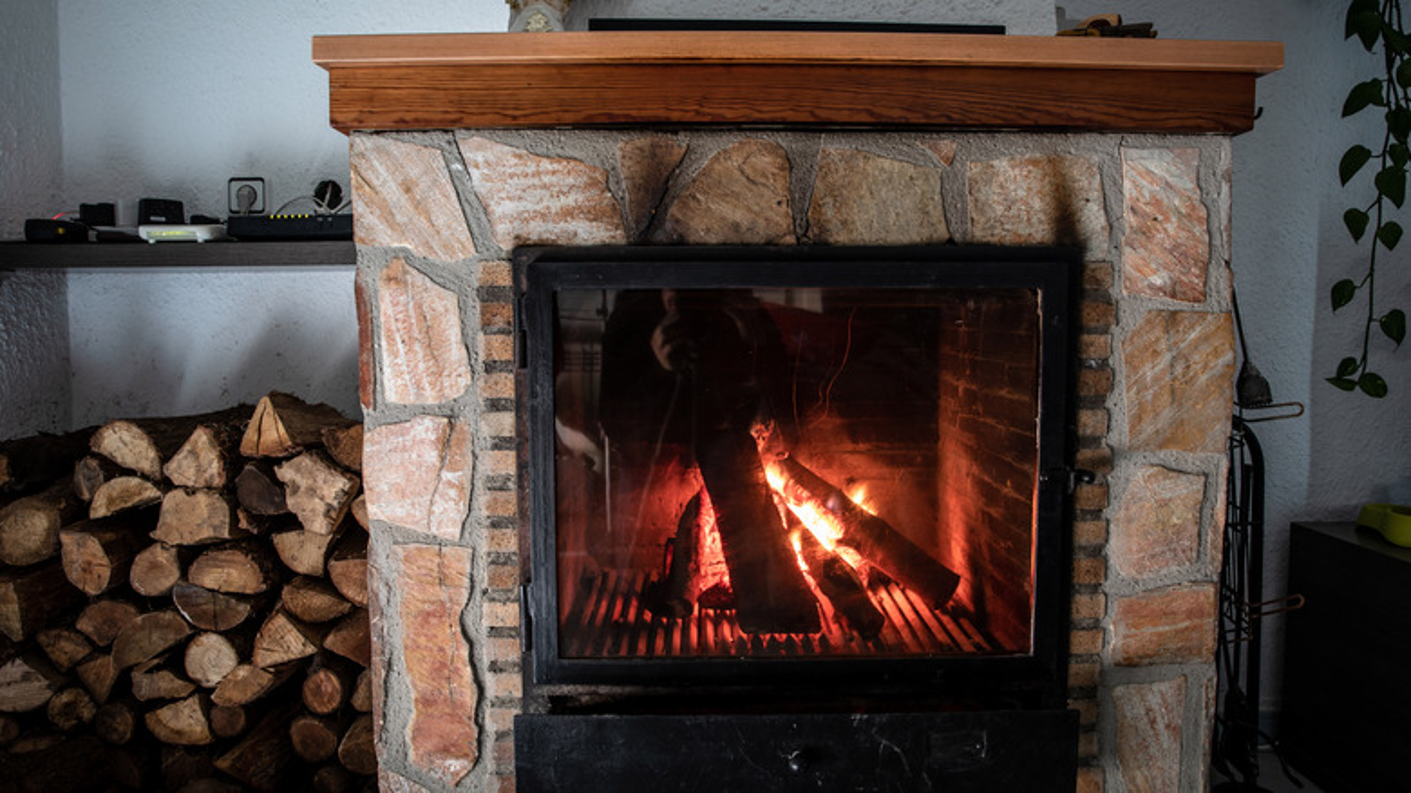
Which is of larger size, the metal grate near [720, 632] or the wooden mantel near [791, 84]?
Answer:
wooden mantel
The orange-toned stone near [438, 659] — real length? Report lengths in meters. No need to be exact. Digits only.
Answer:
0.3
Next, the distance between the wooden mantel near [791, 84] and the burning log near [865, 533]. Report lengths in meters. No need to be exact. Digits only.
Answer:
0.6
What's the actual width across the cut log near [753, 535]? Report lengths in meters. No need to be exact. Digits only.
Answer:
0.1
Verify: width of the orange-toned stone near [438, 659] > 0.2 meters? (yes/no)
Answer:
no
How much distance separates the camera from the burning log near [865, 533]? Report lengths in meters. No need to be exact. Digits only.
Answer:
1.2
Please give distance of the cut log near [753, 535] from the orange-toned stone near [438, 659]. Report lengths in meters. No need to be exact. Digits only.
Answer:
0.5
